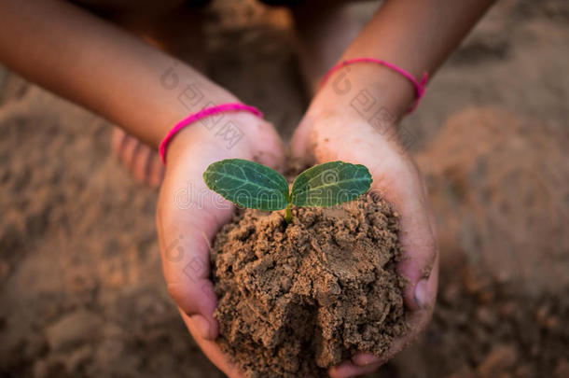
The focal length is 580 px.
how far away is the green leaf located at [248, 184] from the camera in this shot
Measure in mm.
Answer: I'd say 273mm.
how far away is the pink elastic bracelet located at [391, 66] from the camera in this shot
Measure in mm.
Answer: I'd say 358mm.
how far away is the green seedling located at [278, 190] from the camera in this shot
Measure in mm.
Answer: I'd say 275mm.
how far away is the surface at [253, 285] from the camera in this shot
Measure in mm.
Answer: I'd say 270mm.
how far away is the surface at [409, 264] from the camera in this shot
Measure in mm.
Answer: I'd say 289mm.
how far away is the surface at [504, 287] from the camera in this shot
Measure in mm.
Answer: I'd say 410mm.
